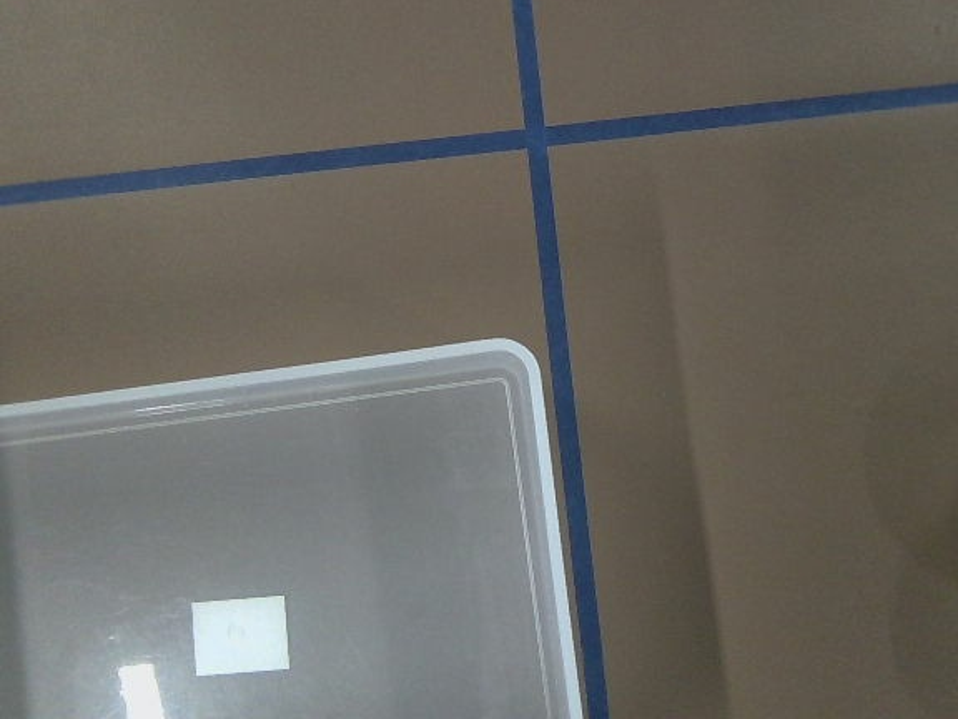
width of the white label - 4.6 cm
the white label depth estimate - 37.1 cm
